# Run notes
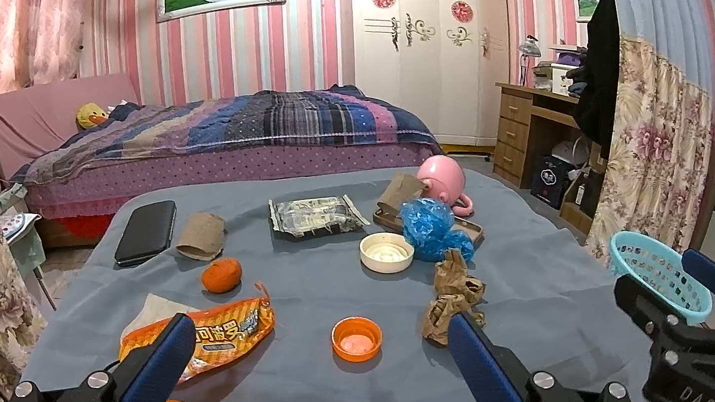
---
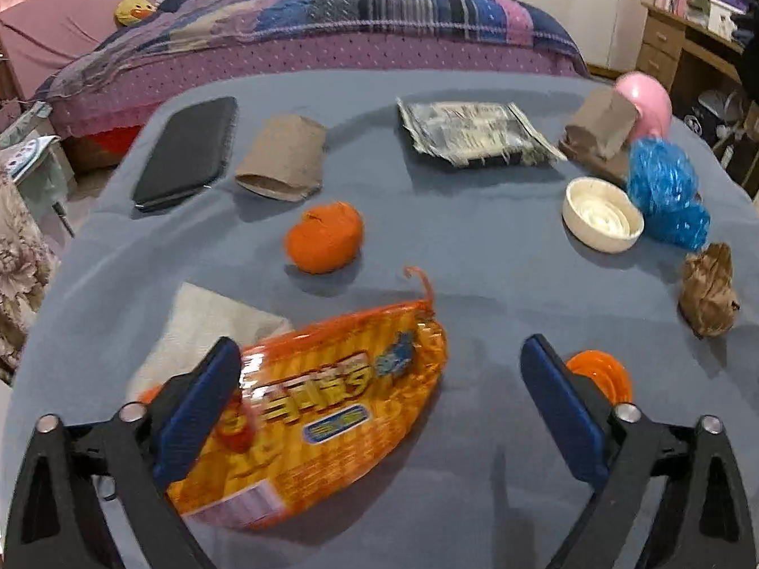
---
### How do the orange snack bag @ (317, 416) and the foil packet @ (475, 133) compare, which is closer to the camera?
orange snack bag

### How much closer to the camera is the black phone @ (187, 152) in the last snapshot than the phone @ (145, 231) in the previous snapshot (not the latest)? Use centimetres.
13.6

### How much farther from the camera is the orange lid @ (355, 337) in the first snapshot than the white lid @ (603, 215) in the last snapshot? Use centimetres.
4.3

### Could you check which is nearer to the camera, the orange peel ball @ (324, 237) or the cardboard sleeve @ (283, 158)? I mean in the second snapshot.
orange peel ball

